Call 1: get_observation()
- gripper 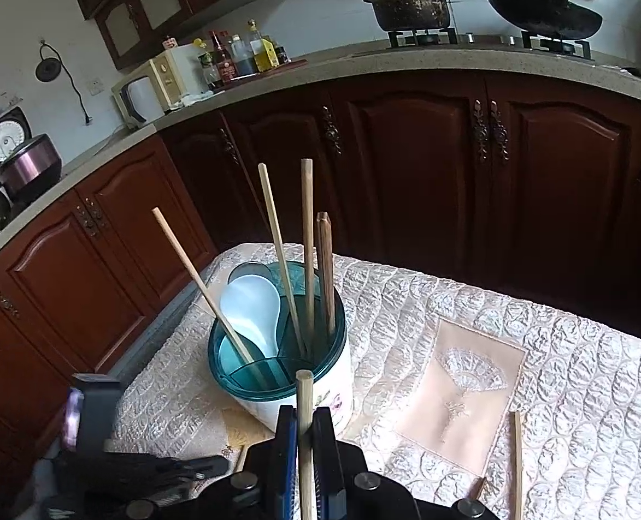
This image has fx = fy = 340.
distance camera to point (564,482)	7.5 in
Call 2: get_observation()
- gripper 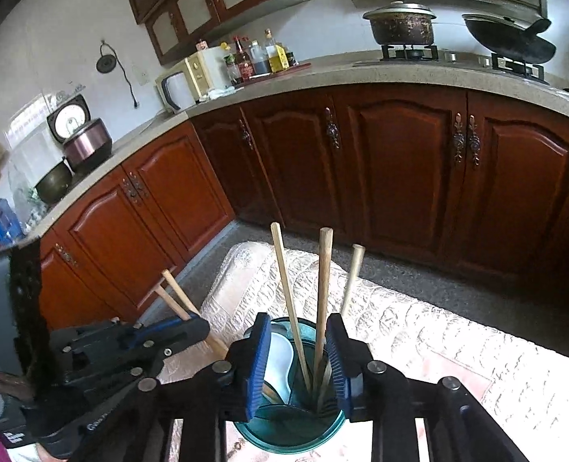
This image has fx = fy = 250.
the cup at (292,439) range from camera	6.3 in
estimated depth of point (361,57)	36.0 in
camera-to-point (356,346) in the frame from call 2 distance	3.6 in
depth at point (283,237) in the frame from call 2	53.3 in
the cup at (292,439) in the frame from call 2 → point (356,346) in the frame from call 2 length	5.8 in
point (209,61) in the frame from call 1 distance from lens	47.9 in
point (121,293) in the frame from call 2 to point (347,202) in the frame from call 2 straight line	44.7 in
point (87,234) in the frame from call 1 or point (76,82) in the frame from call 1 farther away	point (76,82) in the frame from call 1
